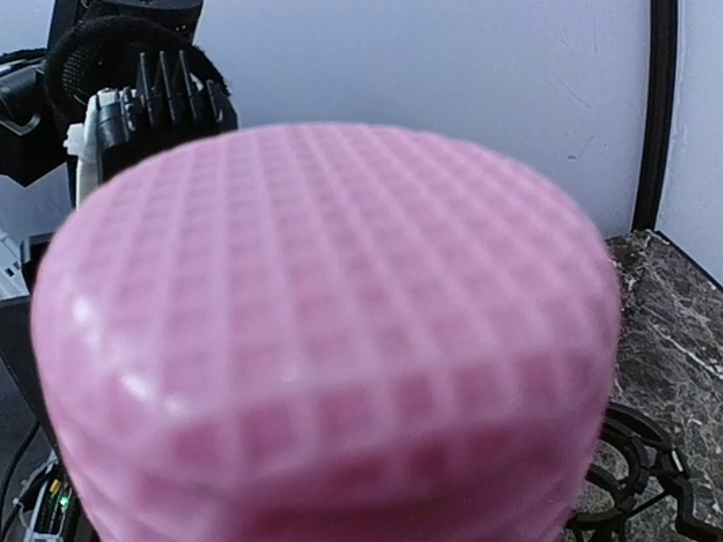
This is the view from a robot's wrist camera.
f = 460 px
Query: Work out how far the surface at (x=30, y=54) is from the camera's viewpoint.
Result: 22.3 cm
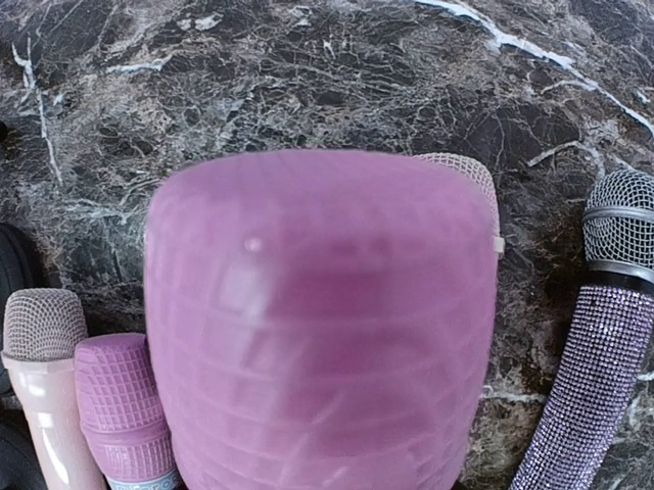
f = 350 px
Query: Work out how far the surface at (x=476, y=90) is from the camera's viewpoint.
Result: 15.7 cm
